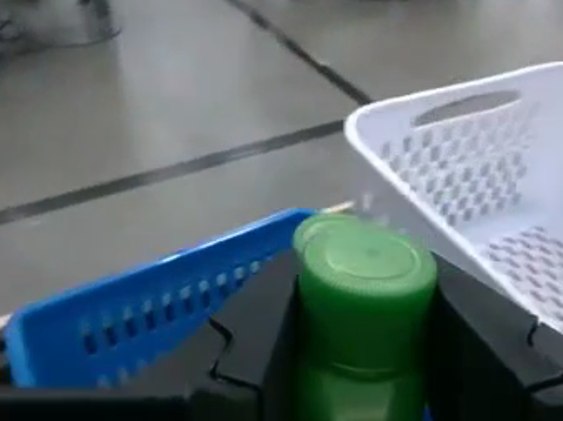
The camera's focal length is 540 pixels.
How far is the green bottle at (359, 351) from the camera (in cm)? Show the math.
Real size ≈ 1.9 cm
Endpoints: (302, 351), (420, 351)
Size in the image = 420 - 302 = 118 px
Depth = focal length × real size / size in the image = 540 × 1.9 / 118 = 8.7 cm
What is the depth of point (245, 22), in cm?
299.6
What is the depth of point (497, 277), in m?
0.14
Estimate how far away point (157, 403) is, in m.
0.04
